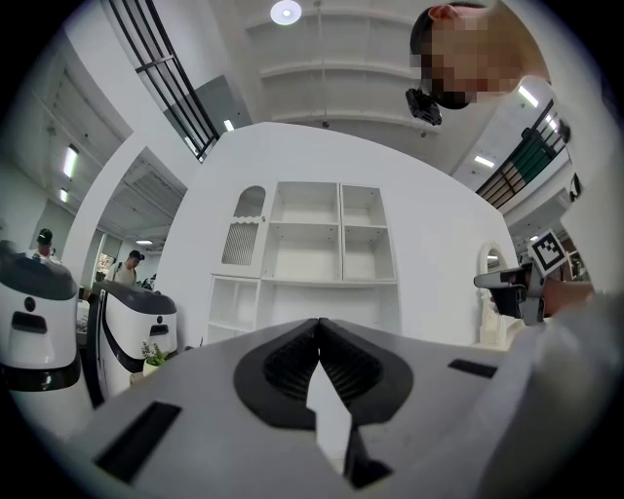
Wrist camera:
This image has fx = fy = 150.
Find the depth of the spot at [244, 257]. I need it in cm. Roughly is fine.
72 cm.
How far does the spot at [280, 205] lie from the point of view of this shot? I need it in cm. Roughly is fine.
100 cm.
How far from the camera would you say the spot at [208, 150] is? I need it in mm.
1851 mm.
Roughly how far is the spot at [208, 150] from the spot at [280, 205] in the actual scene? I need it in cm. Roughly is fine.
217 cm.
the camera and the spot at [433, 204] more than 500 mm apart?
Yes.
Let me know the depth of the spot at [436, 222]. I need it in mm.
1051 mm.
